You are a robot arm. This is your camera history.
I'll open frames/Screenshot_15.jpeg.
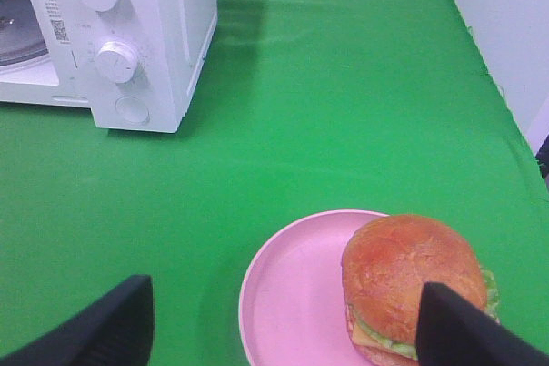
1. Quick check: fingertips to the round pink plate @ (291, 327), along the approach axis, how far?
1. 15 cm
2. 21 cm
2
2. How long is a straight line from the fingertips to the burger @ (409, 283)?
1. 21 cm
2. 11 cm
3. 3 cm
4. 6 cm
1
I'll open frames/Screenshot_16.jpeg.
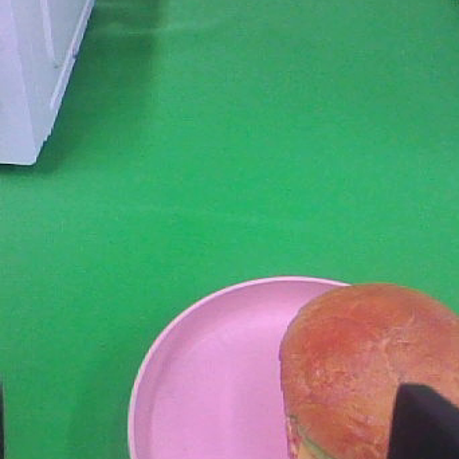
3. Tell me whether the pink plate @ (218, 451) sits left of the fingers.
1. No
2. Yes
1
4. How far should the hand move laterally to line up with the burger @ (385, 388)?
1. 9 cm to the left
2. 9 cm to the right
2
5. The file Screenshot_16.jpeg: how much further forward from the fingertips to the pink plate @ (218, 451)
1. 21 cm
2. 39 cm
1
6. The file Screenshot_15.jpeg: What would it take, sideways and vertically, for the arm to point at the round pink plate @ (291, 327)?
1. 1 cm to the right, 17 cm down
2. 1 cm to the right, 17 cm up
1
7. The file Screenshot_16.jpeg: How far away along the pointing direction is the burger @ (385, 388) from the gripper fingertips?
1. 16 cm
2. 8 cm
1
